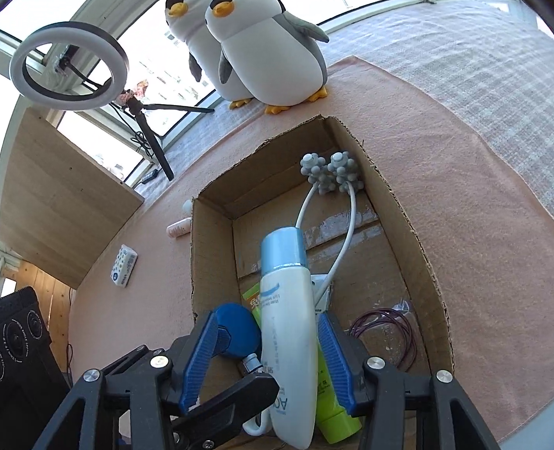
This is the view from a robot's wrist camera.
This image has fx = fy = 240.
closest to cam between the point at (234, 84) and the white bottle seen at (289, 334)? Use a full sentence.
=> Of the white bottle seen at (289, 334) and the point at (234, 84), the one nearer the lens is the white bottle seen at (289, 334).
How far away does the point at (99, 313) sit from the point where this was shot? Use a full sentence.
=> The distance between the lens and the point at (99, 313) is 44.5 cm.
How much distance separates the camera from the brown cardboard box seen at (394, 201)? Use a full sentence.
=> In this image, the depth of the brown cardboard box seen at (394, 201) is roughly 13.6 cm.
Estimate how far the point at (88, 138) lies from the brown cardboard box seen at (394, 201) in the physical scene. Use a full sentence.
=> Going straight from the brown cardboard box seen at (394, 201) to the point at (88, 138) covers 67.3 cm.
How far does the camera sit from the point at (88, 138)? Use a full sentence.
=> From where the picture was taken, the point at (88, 138) is about 45.1 cm away.
Which one is closer up, the point at (370, 311) or the point at (443, 385)? Use a full sentence.
=> Of the two, the point at (370, 311) and the point at (443, 385), the one nearest the camera is the point at (443, 385).
Need depth of the point at (435, 111) from the camera. Tell me briefly.
=> The point at (435, 111) is at a depth of 21.2 cm.
